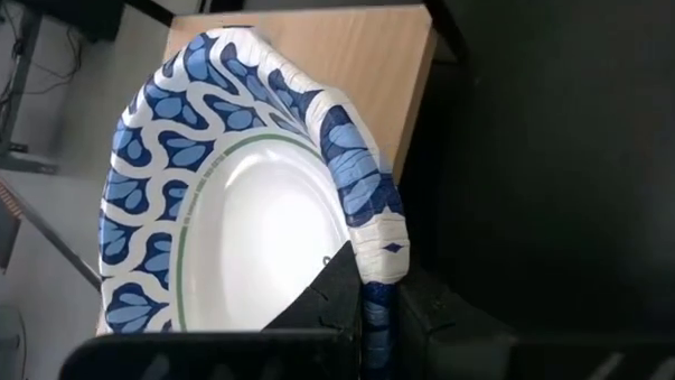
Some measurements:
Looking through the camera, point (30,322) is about 2424 millimeters away.
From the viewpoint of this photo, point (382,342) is 78 millimeters away.
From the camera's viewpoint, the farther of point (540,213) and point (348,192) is point (540,213).
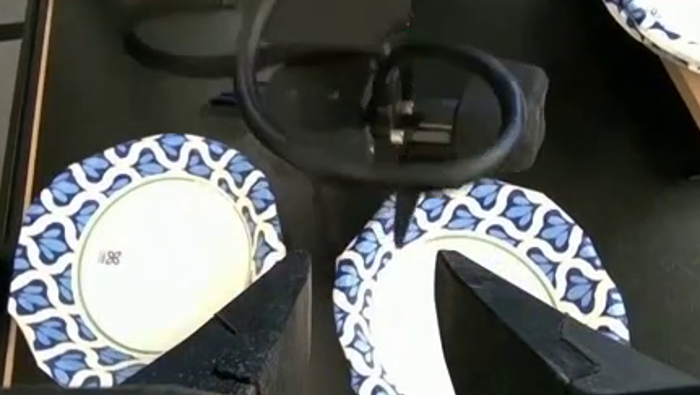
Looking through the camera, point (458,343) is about 91 millimeters away.
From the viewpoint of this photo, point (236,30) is 482 millimeters away.
